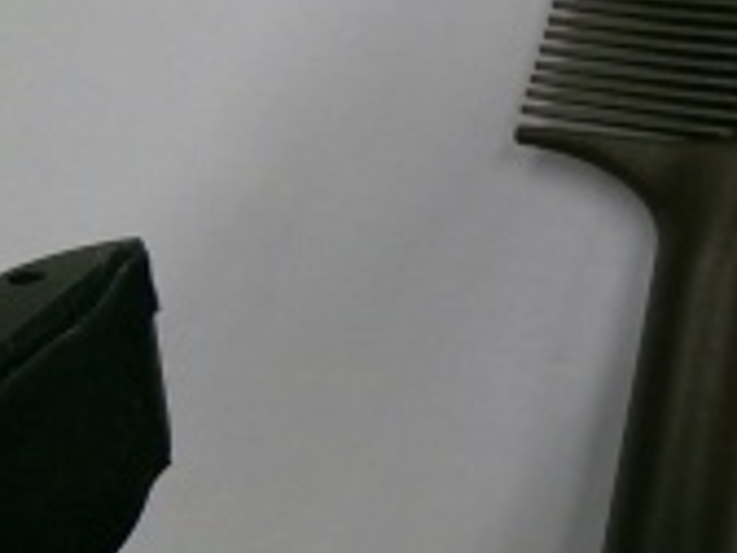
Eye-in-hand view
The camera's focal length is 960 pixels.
> How far away does pixel (432, 484) sit from the point where this was shot? Measure in centimeters. A rough figure will do. Reply in plain English.
Seen from the camera, pixel (432, 484) lies at a depth of 16 centimetres.
> How far is the comb at (717, 186) from where the picture was taken? Measure in centimeters. A rough figure will do. Reply in plain English.
The camera's distance to the comb at (717, 186) comes out to 14 centimetres.
> Report the point-to-point distance between pixel (234, 63) and the comb at (717, 186). Measure in centimeters. A rough figure will do. Reply in plain English.
Measured point to point, pixel (234, 63) and the comb at (717, 186) are 9 centimetres apart.
> What is the true 3D distance from pixel (19, 331) to pixel (607, 476)? Measure in centimeters. A rough figure will do. Reply in plain English.
The direct distance between pixel (19, 331) and pixel (607, 476) works out to 10 centimetres.
> Give me the range from the camera to pixel (563, 278). Measure in centimeters. A rough figure will do. Reply in plain English.
From the lens, pixel (563, 278) is about 15 centimetres away.
> how much behind pixel (607, 476) is pixel (234, 63)
Measure in centimeters. A rough figure will do. Reply in plain English.
The camera's distance to pixel (234, 63) is greater than its distance to pixel (607, 476) by 3 centimetres.
> What is the direct line distance between pixel (432, 484) and pixel (563, 278)? Measure in centimeters. A rough figure will do. Reply in plain English.
The direct distance between pixel (432, 484) and pixel (563, 278) works out to 4 centimetres.
> Could you tell me how far apart pixel (269, 147) and pixel (559, 283) really are? Measure in centimeters. A rough figure will do. Reply in plain English.
From pixel (269, 147) to pixel (559, 283) it is 6 centimetres.
